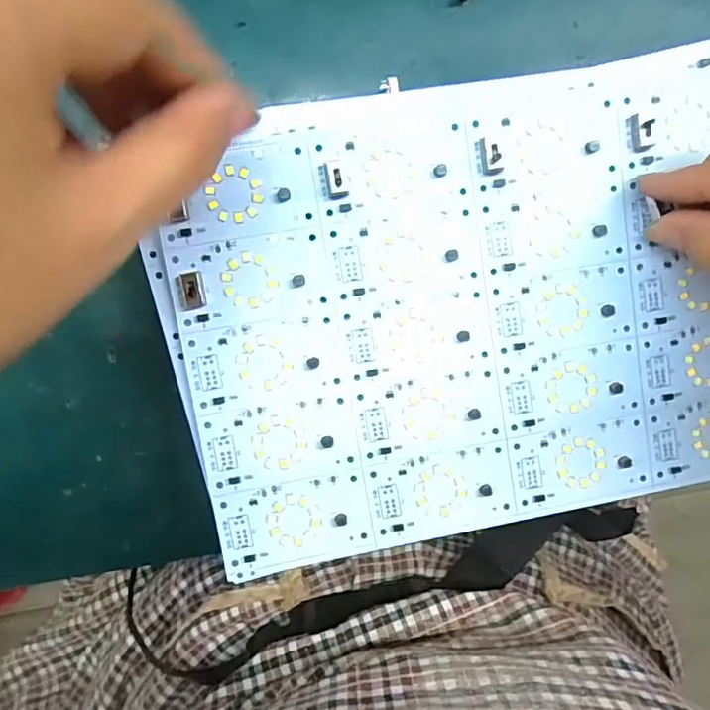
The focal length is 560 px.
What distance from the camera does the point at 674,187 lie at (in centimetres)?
20.1

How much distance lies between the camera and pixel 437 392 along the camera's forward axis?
0.223 m

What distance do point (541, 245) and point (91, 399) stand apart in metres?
0.219

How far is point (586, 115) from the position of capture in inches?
8.43

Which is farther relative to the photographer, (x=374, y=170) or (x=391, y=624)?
(x=391, y=624)

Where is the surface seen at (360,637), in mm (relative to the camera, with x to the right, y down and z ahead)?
(2, 126, 249)

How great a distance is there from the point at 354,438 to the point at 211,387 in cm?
5.9

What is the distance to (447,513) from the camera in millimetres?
228

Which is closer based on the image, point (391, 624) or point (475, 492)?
point (475, 492)

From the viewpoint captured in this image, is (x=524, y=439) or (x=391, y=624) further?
(x=391, y=624)

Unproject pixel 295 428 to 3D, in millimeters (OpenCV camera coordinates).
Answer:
(-23, 29, 219)

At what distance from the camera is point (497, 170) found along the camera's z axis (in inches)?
8.40

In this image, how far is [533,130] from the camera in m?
0.213

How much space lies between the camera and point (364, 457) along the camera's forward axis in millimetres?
223

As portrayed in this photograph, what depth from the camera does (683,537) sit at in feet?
4.204

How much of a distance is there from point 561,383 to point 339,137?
131 millimetres

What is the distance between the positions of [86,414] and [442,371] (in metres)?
0.176

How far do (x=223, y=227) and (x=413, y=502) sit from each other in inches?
5.16

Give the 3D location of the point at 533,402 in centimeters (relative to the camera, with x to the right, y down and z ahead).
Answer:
(7.3, 1.9, 22.7)

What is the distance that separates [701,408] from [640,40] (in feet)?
0.592

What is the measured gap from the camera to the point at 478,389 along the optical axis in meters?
0.224
